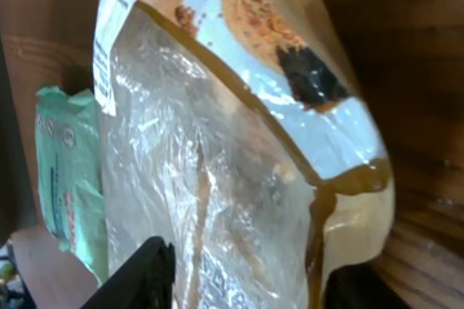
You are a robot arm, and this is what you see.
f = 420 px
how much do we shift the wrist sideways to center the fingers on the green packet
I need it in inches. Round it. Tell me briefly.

4 inches to the left to line up with the green packet.

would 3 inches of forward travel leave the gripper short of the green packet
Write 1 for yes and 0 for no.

1

